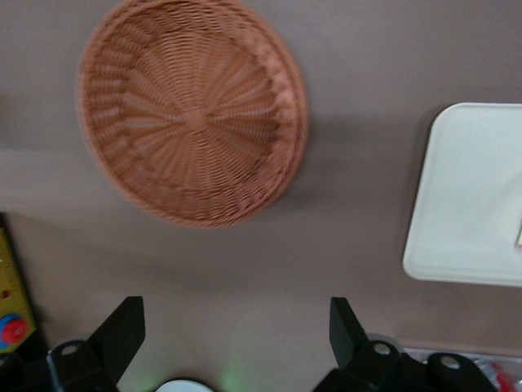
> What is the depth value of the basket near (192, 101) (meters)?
Around 0.425 metres.
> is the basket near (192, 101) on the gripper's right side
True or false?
False.
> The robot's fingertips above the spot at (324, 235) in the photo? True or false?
False.
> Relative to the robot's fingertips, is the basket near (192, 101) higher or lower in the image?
Higher.
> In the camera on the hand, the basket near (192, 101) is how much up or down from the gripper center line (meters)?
Up: 0.139 metres.
